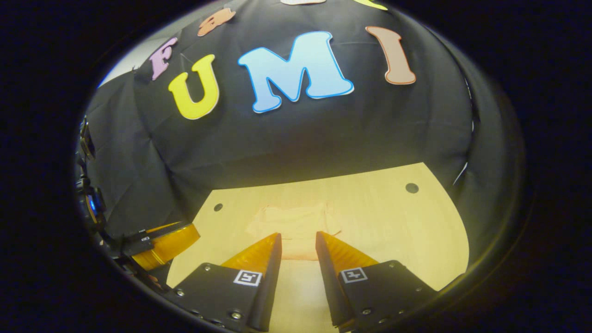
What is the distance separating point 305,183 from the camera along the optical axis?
66.5cm

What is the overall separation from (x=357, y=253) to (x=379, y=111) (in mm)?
534

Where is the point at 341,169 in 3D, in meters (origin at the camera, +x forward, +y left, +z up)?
(0.620, -0.192, 0.004)

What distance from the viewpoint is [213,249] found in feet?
1.434

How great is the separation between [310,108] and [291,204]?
16.31 inches

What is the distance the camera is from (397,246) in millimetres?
293

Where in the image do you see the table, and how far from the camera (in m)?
[407,222], 0.344 m

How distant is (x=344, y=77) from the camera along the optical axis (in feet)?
1.272

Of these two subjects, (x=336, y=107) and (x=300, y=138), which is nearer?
(x=336, y=107)

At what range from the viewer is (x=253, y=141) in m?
0.584

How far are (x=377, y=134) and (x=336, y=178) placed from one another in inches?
10.84

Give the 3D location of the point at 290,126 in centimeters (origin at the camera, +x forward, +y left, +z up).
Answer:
(52.9, 2.2, 18.2)

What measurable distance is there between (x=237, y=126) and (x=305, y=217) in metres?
0.478

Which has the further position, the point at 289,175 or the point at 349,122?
the point at 289,175

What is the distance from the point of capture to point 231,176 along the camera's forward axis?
726 millimetres

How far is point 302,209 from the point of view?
20.95 inches

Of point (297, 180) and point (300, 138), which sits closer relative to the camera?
point (300, 138)

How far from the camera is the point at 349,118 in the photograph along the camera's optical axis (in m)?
0.479
